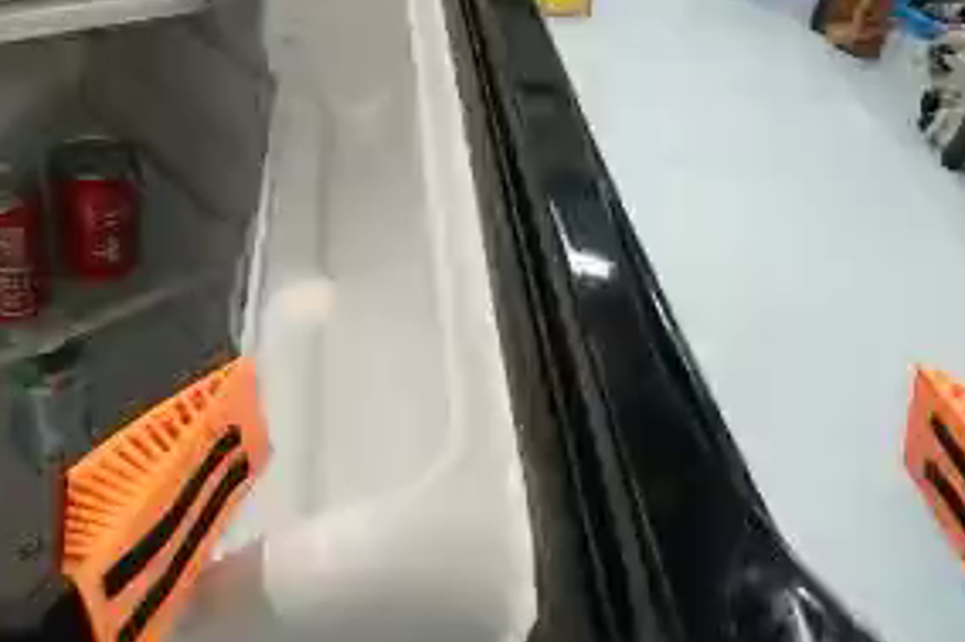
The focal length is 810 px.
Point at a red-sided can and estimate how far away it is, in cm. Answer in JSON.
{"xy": [96, 198], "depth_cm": 57.6}
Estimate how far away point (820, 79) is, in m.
2.62
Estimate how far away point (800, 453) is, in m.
1.28
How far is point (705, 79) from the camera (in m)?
2.36
